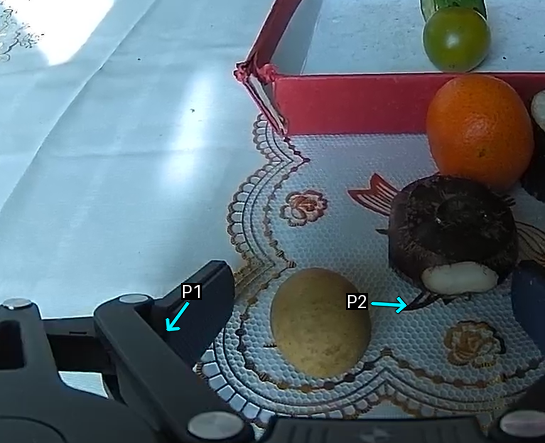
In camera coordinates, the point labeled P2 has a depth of 16.2 centimeters.
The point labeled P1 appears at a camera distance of 10.9 centimeters.
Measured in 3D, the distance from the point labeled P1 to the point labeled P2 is 8.2 centimeters.
